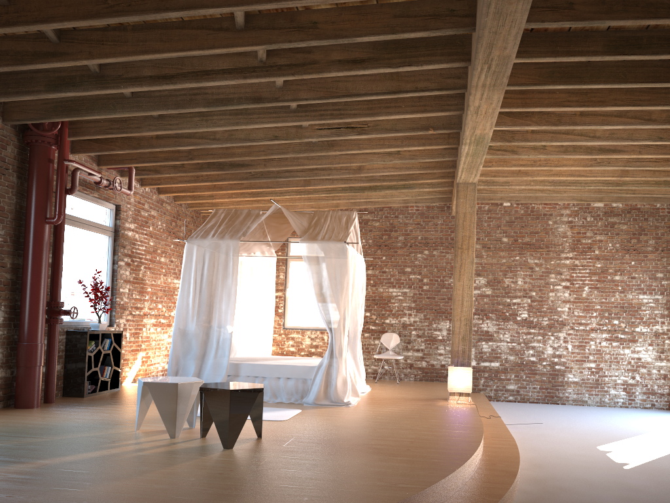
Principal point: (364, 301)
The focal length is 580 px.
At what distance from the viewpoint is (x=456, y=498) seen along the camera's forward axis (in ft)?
13.6

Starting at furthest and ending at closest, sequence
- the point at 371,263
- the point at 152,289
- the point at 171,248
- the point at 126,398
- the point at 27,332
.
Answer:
the point at 371,263 > the point at 171,248 > the point at 152,289 > the point at 126,398 > the point at 27,332

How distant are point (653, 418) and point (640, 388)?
3.83ft

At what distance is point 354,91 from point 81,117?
292cm

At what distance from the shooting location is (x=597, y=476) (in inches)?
215

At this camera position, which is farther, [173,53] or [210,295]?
[210,295]

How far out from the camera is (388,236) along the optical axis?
11015 mm

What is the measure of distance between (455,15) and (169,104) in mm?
3114

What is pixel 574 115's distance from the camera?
6615mm

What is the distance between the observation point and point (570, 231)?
10618 mm

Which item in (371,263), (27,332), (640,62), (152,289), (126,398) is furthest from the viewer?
(371,263)

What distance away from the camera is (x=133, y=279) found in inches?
354

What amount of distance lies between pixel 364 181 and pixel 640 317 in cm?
557

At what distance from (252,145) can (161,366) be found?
4.43 m

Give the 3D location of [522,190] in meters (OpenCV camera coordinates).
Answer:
(2.77, -1.95, 10.11)

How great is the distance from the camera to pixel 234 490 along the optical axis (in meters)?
3.61

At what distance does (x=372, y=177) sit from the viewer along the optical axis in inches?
365

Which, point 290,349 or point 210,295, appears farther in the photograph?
point 290,349

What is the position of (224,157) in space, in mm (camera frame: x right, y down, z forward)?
(-1880, -1927, 7733)

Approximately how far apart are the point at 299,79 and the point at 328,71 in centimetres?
74

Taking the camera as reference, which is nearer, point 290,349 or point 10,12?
point 10,12

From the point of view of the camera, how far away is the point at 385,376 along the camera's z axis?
35.8 ft

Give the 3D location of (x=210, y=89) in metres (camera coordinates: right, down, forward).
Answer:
(-1.59, -2.18, 5.93)
